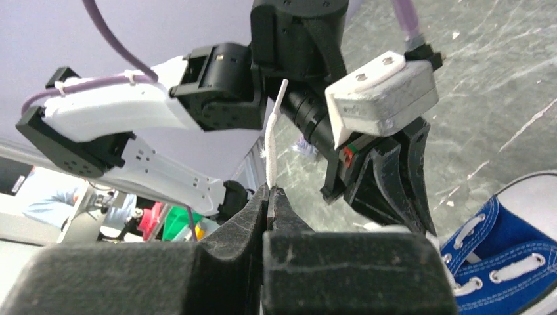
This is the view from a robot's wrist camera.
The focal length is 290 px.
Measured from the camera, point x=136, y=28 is 61.8 cm away.
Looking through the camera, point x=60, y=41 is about 57.5 cm away.
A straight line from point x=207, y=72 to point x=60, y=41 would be 51.9 cm long.
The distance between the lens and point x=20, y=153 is 60.6 cm.
